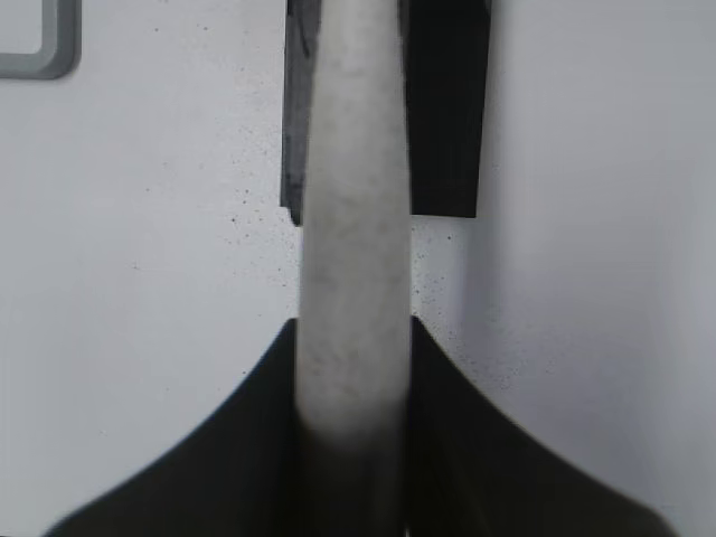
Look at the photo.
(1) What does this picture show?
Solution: It shows a close-up, blurry grey strip held above dark gripper parts, with a black straight-edged object on a speckled pale surface behind it.
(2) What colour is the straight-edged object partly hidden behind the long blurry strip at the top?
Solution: It is black.
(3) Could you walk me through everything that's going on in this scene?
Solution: A long, blurry grey object runs down the middle of the view, very close to the camera, with dark gripper parts spreading out at the bottom. Behind it, a black object with straight edges sits on a pale surface sprinkled with small dark specks. The rounded corner of a grey-edged item peeks in at the top left.
(4) Is the point seen at (352, 247) less than 40 mm out from the lens? Reply YES or NO.
Solution: NO.
(5) Estimate how far from the lens the spot at (105, 132) is.
Solution: The spot at (105, 132) lies at roughly 232 mm from the camera.
(6) The point seen at (448, 100) — depth?
Solution: The camera's distance to the point seen at (448, 100) comes out to 214 mm.
(7) What's the distance from my viewpoint to the spot at (698, 401)?
Solution: From the viewpoint of this photo, the spot at (698, 401) is 220 mm away.
